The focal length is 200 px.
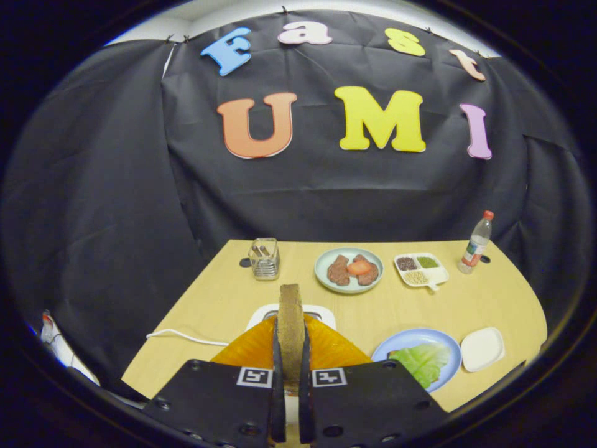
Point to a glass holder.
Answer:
[265, 259]

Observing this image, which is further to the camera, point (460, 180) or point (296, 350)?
point (460, 180)

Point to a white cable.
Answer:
[187,336]

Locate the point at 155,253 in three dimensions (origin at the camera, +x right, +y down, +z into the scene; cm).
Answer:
(-56.8, 13.0, 63.9)

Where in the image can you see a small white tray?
(482,349)

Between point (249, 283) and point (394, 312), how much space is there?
41.8 cm

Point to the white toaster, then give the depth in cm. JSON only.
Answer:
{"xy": [324, 316], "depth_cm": 24.9}

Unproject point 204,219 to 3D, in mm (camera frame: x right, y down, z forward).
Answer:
(-421, -26, 833)

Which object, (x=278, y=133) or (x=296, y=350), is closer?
(x=296, y=350)

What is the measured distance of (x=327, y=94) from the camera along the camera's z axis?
60.4cm

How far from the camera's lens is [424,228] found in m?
0.79

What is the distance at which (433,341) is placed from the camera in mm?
273

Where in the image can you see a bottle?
(476, 244)

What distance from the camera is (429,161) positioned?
0.66 meters

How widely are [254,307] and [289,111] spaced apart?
0.77m

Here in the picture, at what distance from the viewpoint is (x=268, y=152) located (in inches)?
28.59

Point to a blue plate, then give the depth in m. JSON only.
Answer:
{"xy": [408, 340], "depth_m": 0.299}

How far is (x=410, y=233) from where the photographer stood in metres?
0.81

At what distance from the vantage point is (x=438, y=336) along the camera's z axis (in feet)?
0.89

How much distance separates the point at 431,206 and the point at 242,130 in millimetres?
870

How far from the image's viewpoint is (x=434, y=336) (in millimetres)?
279

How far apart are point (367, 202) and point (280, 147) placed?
1.393ft

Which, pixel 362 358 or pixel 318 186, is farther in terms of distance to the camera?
pixel 318 186
